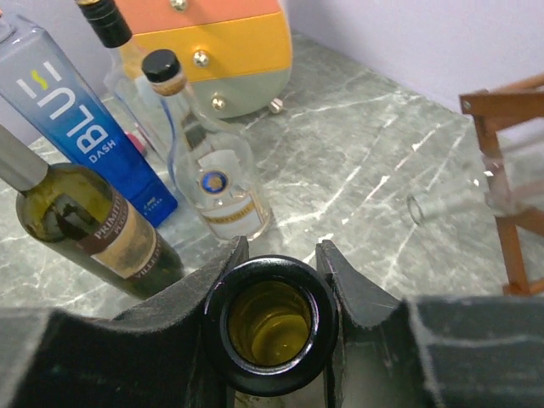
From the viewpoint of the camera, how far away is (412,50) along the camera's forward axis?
524 millimetres

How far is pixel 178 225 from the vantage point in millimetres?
516

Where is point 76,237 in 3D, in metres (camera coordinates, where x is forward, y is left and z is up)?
(0.319, 0.163, -0.028)

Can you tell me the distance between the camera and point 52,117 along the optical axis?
0.340 metres

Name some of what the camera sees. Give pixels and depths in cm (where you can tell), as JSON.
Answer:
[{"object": "labelled green bottle", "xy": [88, 221], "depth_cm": 31.9}, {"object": "blue bottle", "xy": [76, 127], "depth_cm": 36.1}, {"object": "clear bottle", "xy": [216, 183]}]

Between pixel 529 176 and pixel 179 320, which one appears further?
pixel 529 176

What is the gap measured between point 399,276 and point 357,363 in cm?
38.7

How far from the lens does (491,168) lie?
1.002 ft

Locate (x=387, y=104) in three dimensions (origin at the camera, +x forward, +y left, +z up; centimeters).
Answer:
(56.2, -18.0, 15.6)

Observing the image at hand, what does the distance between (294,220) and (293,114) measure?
0.192m

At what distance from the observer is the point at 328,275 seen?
109 mm

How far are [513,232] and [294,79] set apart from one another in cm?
41.8

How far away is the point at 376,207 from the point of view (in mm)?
473

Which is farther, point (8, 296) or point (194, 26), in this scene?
point (8, 296)

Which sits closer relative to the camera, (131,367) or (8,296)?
(131,367)

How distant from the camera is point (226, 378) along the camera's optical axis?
0.279ft

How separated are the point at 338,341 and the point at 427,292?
1.187 feet

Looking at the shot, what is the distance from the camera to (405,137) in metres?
0.524
